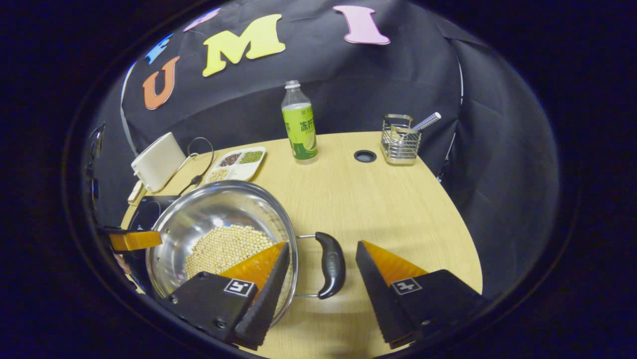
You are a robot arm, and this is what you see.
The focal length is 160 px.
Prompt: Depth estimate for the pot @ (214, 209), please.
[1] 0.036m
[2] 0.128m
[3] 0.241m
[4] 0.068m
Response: 3

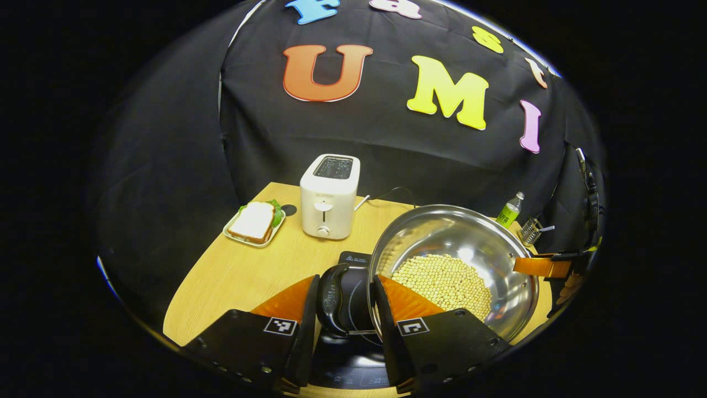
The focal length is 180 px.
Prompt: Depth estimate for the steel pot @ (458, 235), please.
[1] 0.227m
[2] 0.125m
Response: 1

